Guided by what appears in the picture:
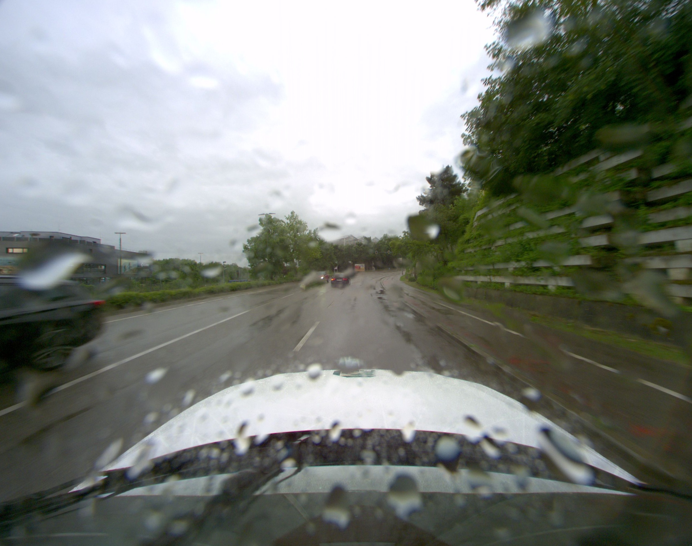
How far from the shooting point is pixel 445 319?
725 centimetres

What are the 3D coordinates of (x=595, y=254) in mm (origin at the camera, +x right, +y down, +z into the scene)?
(6364, -437, 6735)

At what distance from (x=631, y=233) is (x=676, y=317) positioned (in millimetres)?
2689

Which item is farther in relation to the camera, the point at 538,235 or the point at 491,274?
the point at 491,274

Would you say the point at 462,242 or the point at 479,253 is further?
the point at 462,242

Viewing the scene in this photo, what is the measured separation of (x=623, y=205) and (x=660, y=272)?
247cm

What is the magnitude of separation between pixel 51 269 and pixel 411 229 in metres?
93.1

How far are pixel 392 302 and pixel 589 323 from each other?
732 centimetres

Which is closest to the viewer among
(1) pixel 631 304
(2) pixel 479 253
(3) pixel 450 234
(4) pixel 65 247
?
(1) pixel 631 304

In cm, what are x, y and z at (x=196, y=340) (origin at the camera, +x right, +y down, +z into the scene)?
(-347, 152, 580)

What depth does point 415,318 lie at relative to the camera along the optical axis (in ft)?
27.5

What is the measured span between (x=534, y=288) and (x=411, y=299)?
17.1 feet

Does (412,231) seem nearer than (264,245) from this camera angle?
Yes

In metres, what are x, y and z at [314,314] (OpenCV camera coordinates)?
(-1.25, 1.48, 8.94)

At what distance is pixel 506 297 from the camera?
990cm

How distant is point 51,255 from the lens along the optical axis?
66.9 m

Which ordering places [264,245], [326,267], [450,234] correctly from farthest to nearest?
[326,267], [264,245], [450,234]

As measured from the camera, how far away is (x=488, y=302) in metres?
10.9

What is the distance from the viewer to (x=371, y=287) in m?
24.2

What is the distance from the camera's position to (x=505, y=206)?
40.4ft

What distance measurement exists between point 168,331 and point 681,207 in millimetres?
12486

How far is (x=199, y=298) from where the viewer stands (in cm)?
1418

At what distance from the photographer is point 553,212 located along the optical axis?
8.91 meters
